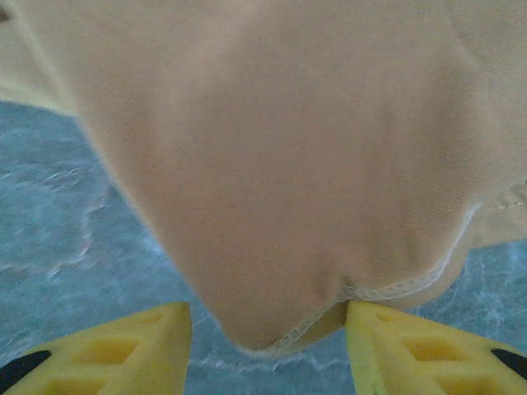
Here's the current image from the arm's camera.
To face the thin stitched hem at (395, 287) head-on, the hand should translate 38 mm right and 6 mm up.
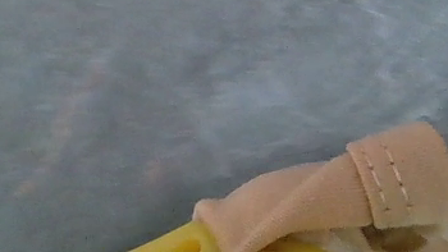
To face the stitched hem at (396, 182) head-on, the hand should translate 26 mm right and 20 mm up.
